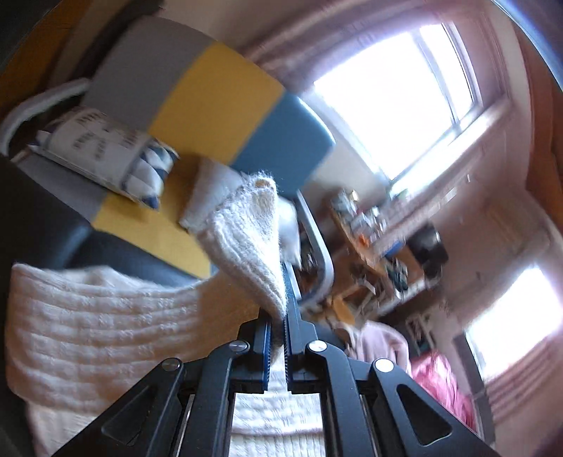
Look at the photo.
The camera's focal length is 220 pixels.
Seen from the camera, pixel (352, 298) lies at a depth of 159 centimeters.
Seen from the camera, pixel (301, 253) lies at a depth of 98 centimeters.
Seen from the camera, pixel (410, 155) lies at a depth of 142 centimeters.
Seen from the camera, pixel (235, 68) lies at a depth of 62 centimeters.
